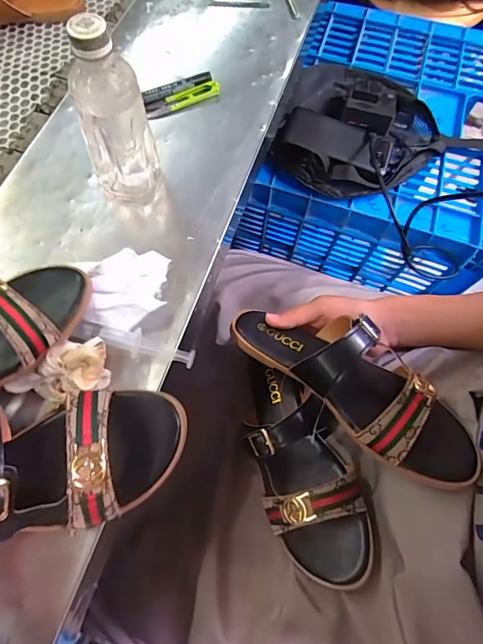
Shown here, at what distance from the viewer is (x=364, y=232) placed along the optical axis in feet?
1.948

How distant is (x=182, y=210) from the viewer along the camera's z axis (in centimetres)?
43.2

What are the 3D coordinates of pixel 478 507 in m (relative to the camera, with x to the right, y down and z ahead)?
(0.191, 0.147, 0.351)

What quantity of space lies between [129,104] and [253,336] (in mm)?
256

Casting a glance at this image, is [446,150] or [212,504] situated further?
[446,150]

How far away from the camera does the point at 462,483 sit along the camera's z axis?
0.346 meters

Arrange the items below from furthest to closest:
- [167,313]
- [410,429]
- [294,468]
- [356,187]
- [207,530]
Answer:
[356,187] > [294,468] > [207,530] > [167,313] > [410,429]

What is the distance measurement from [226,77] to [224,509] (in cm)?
50.6

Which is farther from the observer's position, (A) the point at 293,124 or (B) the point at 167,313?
(A) the point at 293,124

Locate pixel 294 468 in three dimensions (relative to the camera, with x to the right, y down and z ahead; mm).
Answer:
(62, 165, 499)

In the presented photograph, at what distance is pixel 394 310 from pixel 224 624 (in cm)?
34.9

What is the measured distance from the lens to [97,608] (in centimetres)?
45.2

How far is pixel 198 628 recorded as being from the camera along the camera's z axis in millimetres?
426

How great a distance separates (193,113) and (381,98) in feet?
0.935

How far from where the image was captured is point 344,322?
41.4cm

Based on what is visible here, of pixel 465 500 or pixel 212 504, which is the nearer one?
pixel 465 500

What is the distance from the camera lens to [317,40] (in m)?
0.653

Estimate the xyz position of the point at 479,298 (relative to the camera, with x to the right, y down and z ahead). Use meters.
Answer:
(0.259, -0.029, 0.446)

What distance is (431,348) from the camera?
462 mm

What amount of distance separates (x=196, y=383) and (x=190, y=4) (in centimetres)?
52.5

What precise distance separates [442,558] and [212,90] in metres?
0.526

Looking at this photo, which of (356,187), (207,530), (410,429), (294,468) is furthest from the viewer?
(356,187)

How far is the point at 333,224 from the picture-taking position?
1.978 feet
